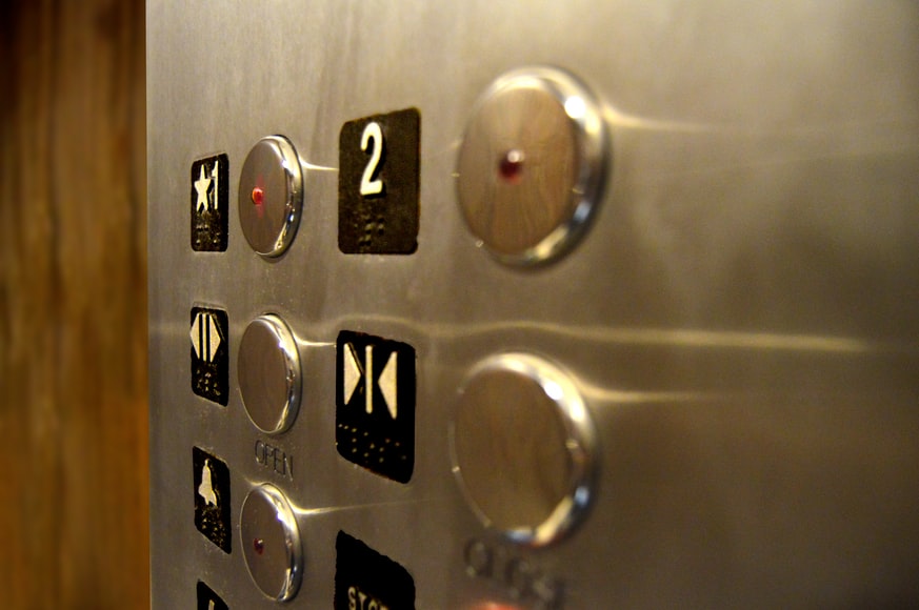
What is the length of the black square icon plate seen at 376,404 at its widest or tallest, whichever is longer?
29 mm
Does the width of the large blurred button seen at 533,164 exceed 10 mm? (Y/N)
Y
Who's closer to the camera, the black square icon plate seen at 376,404 or the large blurred button seen at 533,164?
the large blurred button
Tell me how wide the button bezel seen at 582,153 is.
31 mm
Find the depth of the button bezel seen at 582,153.
158 mm
